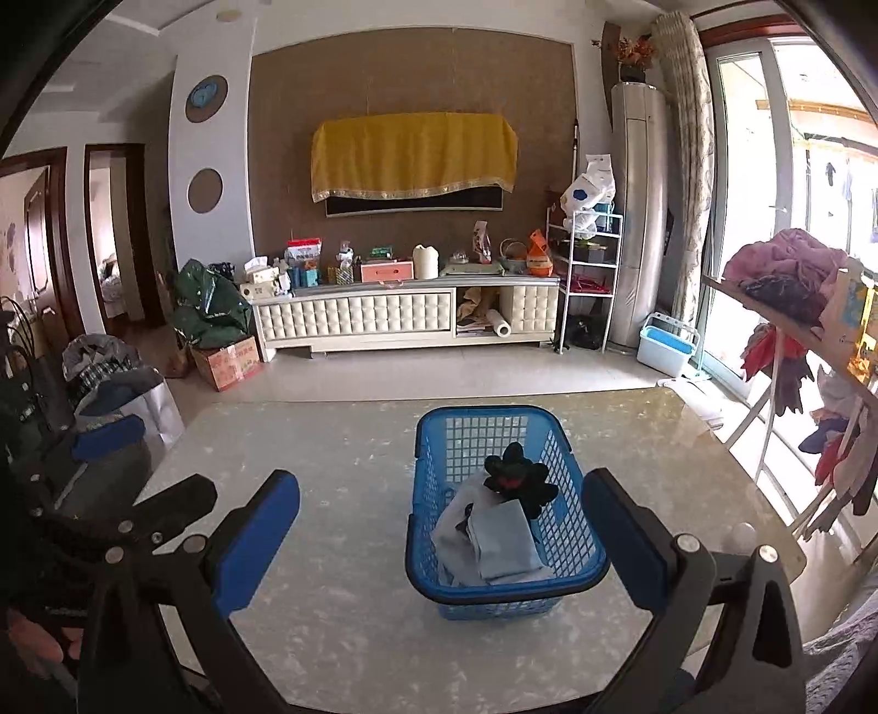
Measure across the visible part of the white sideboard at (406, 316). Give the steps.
Real size ≈ 35.5 cm
Endpoints: (404, 281), (409, 347)
Size in pixels = sqrt((409 - 404)^2 + (347 - 281)^2) = 66 px
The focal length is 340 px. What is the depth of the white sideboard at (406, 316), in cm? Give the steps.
Distance from the camera = focal length * real size / size in pixels = 340 * 35.5 / 66 = 182.9 cm
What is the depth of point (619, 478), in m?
0.460
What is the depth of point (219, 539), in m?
0.063
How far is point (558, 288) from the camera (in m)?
1.725
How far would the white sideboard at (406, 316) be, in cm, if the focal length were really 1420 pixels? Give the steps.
Distance from the camera = focal length * real size / size in pixels = 1420 * 35.5 / 66 = 763.8 cm
